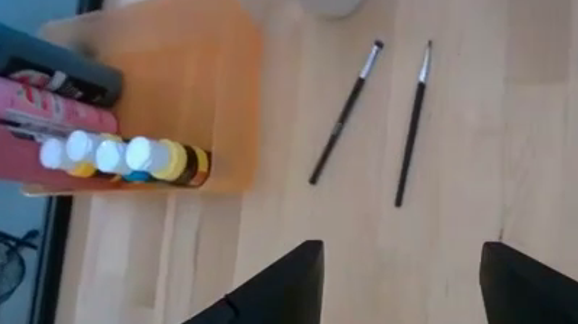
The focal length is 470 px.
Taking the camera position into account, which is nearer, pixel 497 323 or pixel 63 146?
pixel 497 323

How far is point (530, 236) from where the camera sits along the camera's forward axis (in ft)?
1.04

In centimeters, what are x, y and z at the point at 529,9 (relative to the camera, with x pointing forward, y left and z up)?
(34.6, -18.8, 12.0)

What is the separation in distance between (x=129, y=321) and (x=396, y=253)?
30.0 cm

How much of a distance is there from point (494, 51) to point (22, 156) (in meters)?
0.42

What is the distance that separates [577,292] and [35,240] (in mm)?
2230

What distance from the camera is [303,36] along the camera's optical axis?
17.84 inches

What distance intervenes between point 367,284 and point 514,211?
0.13m

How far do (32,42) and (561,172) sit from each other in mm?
485

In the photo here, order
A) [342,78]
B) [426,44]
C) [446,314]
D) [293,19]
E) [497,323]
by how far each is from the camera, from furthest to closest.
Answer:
[293,19], [342,78], [426,44], [446,314], [497,323]

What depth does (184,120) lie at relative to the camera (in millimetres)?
514

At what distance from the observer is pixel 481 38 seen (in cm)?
36.2

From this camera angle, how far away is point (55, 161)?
44.7cm

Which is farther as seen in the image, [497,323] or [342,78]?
[342,78]

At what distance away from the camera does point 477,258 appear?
0.34 m

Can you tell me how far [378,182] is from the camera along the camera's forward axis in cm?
38.8

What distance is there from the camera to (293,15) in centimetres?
46.4

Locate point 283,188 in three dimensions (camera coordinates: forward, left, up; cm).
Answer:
(43.7, 0.4, -2.5)

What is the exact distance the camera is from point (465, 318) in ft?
1.09

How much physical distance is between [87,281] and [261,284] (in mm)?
527

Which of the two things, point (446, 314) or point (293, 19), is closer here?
point (446, 314)

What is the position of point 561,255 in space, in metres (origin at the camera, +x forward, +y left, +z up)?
(0.305, -0.193, -0.066)

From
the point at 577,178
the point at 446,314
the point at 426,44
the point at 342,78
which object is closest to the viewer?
the point at 577,178
